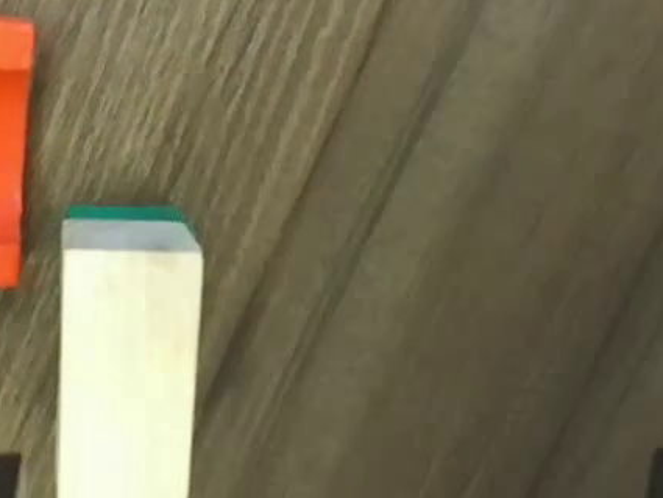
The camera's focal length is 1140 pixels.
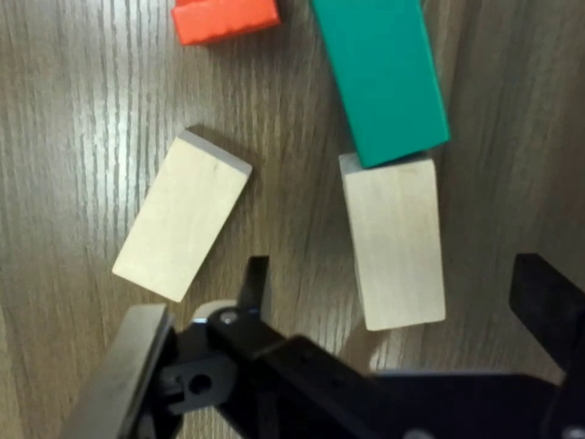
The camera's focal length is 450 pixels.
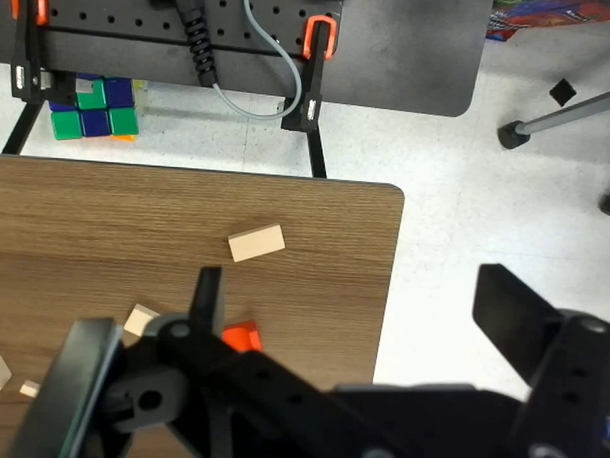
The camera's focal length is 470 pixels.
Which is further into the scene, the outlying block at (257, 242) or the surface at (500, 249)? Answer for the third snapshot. The more distant is the surface at (500, 249).
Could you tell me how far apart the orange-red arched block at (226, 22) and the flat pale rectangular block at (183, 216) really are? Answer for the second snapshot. I'd say 7 centimeters.
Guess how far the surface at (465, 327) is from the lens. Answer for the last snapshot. Estimated at 153 centimeters.
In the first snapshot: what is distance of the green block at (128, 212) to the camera Around 29 centimeters.
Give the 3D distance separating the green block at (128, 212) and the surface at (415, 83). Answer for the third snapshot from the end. approx 8 centimeters
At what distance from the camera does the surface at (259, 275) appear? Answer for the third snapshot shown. 55 centimeters.
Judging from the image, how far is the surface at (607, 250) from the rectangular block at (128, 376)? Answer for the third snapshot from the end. Roughly 15 centimeters in a straight line.
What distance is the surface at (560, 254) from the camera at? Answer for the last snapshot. Maybe 149 centimeters.
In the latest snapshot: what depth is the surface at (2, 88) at Estimated at 117 centimeters.
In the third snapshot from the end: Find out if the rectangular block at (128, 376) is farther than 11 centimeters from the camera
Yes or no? yes
